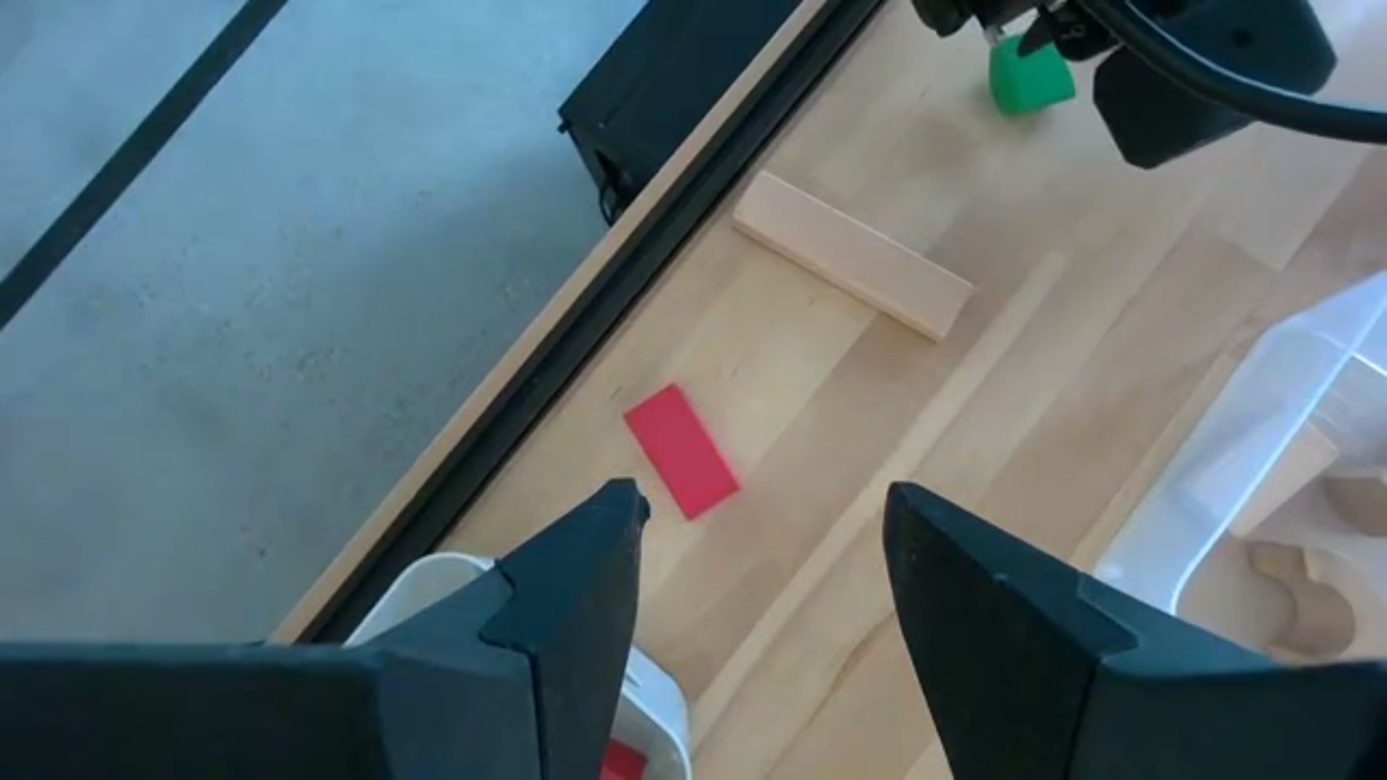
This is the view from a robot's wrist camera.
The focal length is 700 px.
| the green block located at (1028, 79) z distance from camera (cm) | 34.7 |
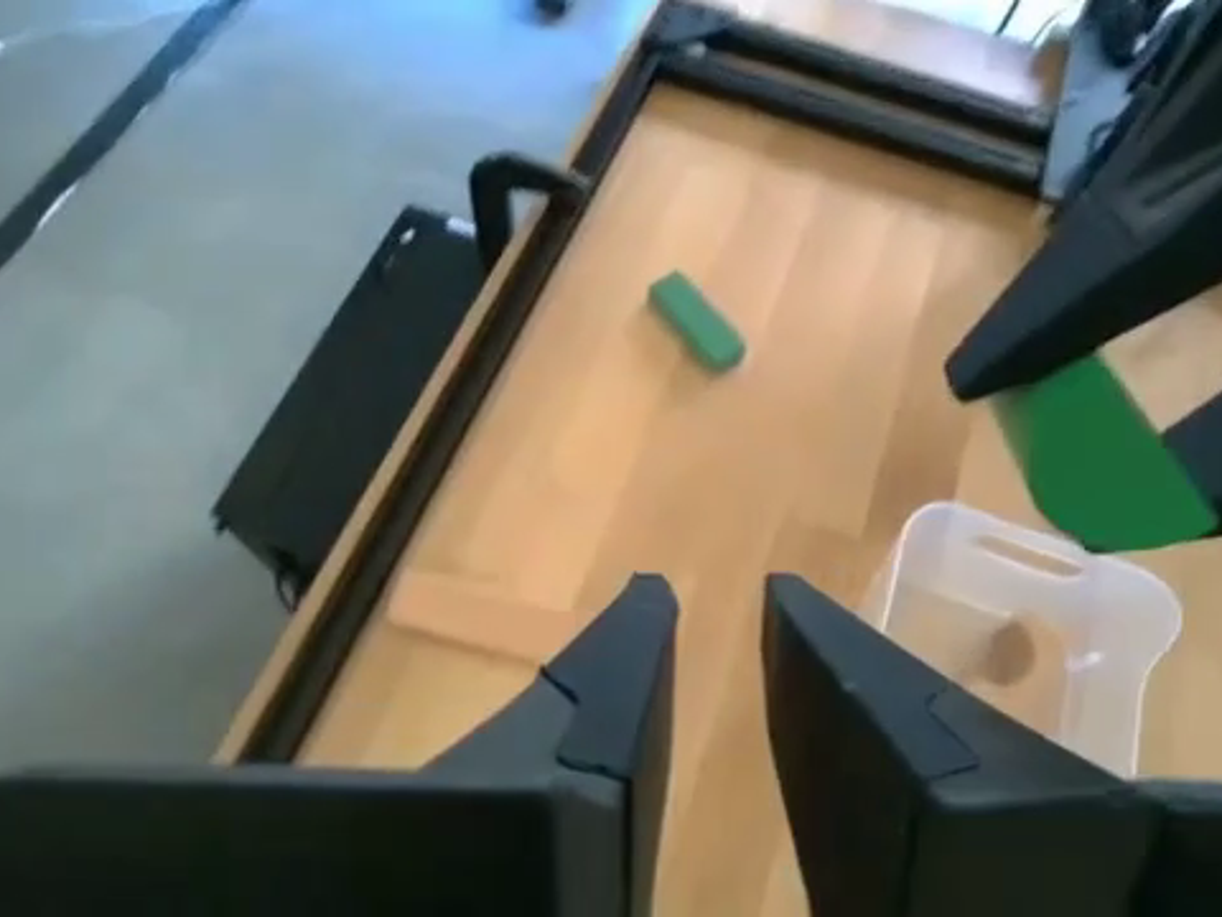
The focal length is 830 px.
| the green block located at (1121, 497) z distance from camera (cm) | 14.2 |
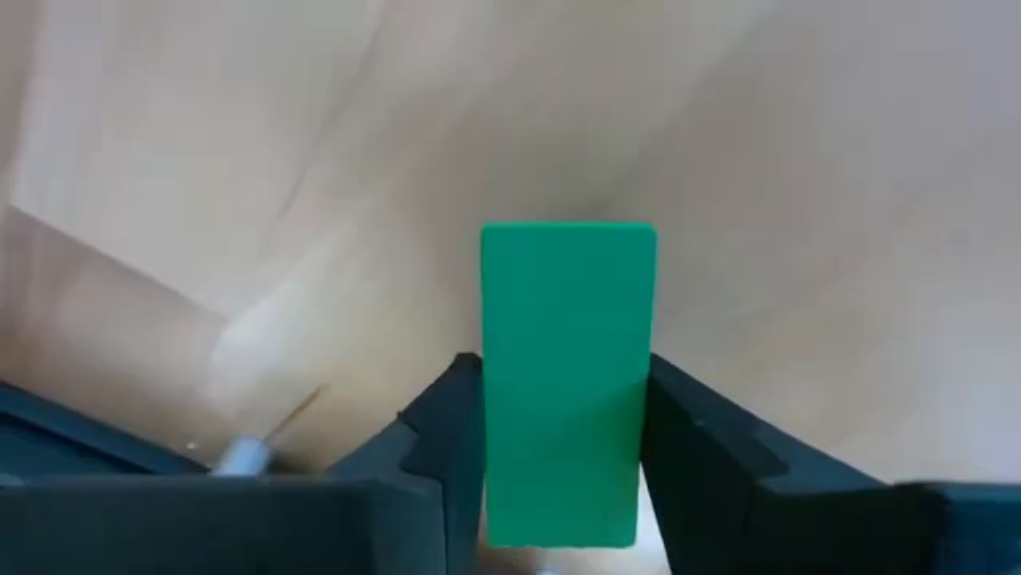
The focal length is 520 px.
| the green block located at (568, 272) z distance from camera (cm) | 8.5 |
